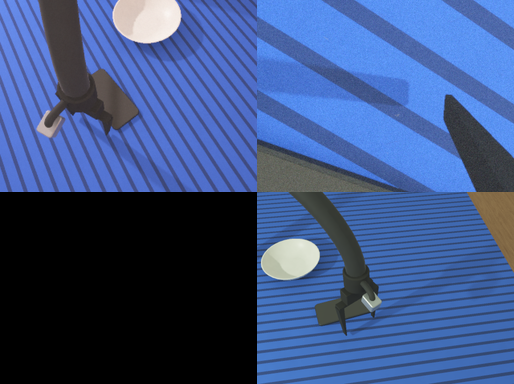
Pixel (464, 40) sits 17.6 centimeters from the camera.
From the look of it, pixel (314, 33) is 16.8 centimeters from the camera.
The photo places pixel (257, 80) at a depth of 17.2 centimeters.
The camera's distance to pixel (360, 82) comes out to 17.7 centimeters.
From the lens, pixel (276, 70) is about 17.2 centimeters away.
